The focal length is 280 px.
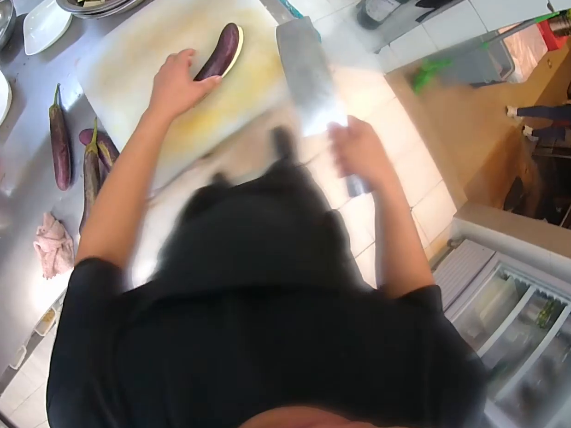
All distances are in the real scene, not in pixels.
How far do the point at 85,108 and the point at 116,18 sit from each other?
20.1 cm

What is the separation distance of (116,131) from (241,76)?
26.4 centimetres

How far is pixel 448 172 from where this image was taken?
1.655 meters

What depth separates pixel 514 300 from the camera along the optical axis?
1174mm

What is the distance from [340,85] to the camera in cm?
132.7

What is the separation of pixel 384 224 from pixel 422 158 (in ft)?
4.545

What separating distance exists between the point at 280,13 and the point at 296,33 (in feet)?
0.463

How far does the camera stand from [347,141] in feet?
1.281

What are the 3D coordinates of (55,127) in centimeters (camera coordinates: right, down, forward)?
(-47.6, -17.3, 41.8)

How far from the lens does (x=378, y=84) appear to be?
1.399m

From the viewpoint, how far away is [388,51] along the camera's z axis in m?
1.231

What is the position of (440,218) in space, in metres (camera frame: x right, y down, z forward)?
(1.004, 0.037, 1.646)

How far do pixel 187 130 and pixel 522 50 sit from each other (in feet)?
6.800

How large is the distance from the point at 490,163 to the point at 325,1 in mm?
1723

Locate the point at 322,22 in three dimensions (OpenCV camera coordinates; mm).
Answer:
(180, -972, 1193)

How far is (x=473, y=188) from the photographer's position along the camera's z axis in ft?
5.771

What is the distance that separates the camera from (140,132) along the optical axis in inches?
14.08

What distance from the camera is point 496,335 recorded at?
996 millimetres
